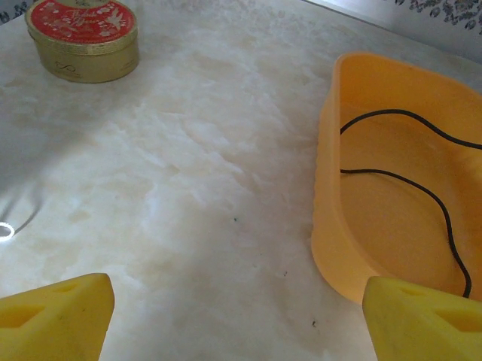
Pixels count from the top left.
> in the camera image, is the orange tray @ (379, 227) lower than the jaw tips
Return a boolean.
False
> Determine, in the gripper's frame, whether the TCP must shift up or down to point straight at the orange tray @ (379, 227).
down
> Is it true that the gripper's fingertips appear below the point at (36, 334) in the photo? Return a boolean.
False
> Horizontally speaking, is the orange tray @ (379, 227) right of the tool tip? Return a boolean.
True
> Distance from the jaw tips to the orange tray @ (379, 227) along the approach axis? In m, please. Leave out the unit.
0.136
